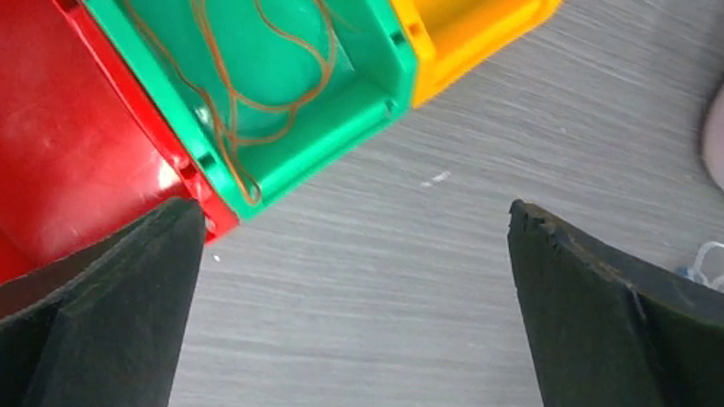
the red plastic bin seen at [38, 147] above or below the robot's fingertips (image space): above
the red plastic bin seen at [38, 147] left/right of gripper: left
